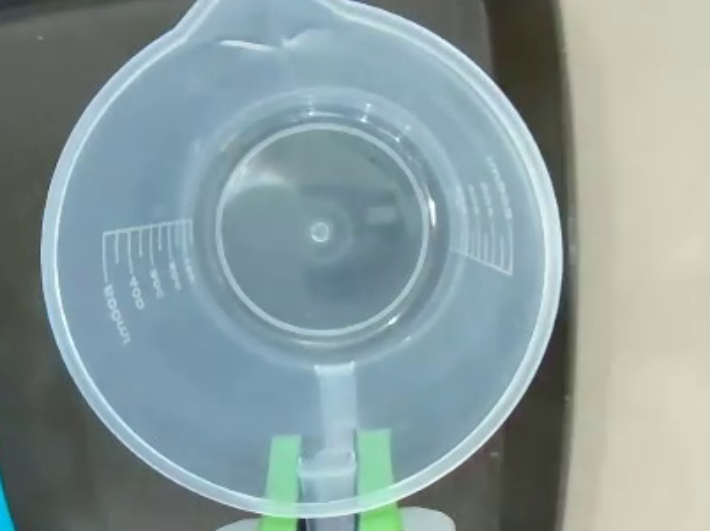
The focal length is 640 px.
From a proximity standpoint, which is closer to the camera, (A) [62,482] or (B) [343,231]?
(B) [343,231]

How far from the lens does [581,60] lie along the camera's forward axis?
0.231m

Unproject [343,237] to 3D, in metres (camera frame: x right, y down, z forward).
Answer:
(-0.003, -0.009, 0.193)

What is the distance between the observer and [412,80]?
4.82 inches

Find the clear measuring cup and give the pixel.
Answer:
(317, 230)

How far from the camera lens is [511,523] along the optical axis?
0.813 feet

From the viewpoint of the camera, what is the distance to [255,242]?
190mm

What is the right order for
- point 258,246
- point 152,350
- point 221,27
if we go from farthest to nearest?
point 258,246, point 152,350, point 221,27

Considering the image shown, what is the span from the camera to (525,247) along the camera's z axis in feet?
0.386

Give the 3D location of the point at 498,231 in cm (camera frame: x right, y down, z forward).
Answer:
(3.0, -0.7, 13.3)

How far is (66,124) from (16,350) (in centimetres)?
9.1

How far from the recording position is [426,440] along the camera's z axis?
0.126m

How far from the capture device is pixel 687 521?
270 mm

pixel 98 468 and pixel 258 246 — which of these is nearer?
pixel 258 246

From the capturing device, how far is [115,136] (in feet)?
0.356

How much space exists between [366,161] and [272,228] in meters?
0.034

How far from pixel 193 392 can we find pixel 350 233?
7.7cm

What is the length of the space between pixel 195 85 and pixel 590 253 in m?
0.176
